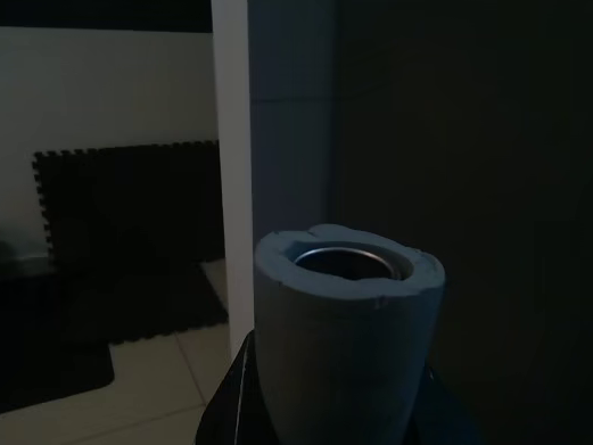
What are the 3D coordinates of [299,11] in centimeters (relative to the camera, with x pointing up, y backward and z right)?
(28.2, -62.8, 0.4)

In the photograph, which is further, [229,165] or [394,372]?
[229,165]

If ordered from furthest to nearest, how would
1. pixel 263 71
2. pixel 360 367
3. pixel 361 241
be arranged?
pixel 263 71
pixel 361 241
pixel 360 367

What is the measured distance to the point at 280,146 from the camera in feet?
2.23

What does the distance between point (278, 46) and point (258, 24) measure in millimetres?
37

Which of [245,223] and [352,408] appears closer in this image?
[352,408]

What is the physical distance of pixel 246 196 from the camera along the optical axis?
2.325 ft

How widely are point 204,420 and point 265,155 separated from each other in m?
0.62

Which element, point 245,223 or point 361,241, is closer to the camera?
point 361,241

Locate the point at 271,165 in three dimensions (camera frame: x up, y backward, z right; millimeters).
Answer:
(84, -684, -37)

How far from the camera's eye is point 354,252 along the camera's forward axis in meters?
0.08

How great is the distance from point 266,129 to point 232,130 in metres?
0.09

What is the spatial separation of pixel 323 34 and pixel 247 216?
0.28m

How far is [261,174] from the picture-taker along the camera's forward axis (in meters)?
0.68

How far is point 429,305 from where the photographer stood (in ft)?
0.20

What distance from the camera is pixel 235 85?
692 millimetres

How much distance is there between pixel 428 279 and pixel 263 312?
0.02 meters

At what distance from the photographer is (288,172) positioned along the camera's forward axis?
69.6 centimetres

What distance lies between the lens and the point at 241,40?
64.0 cm

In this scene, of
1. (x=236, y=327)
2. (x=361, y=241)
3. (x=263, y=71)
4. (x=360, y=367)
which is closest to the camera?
(x=360, y=367)

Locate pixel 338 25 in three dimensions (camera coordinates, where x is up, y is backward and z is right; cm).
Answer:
(26.9, -64.1, 5.7)

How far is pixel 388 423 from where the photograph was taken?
0.06 m
